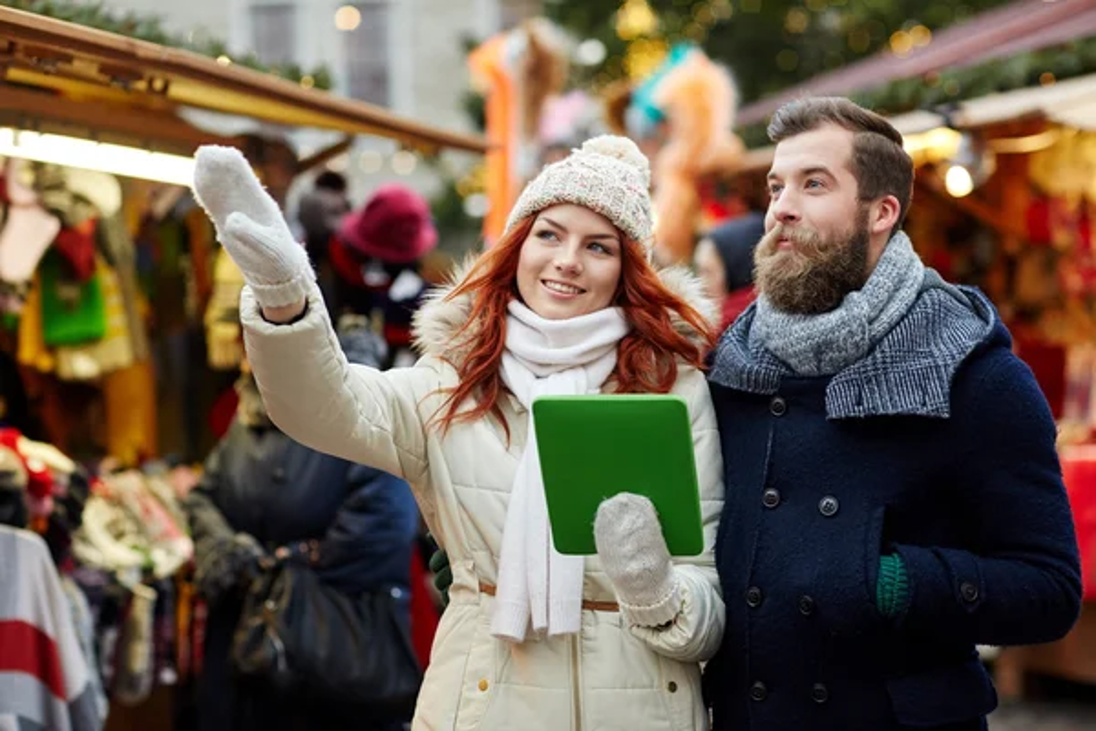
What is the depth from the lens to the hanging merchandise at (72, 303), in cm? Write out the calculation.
Edges: (53, 248), (61, 347)
Real span across the line of sight ≈ 38.3 cm
Apparent span = √((61 − 53)² + (347 − 248)²) = 99 px
Focal length ≈ 1570 px
Depth = focal length × real span ÷ apparent span = 1570 × 38.3 ÷ 99 = 607.4 cm
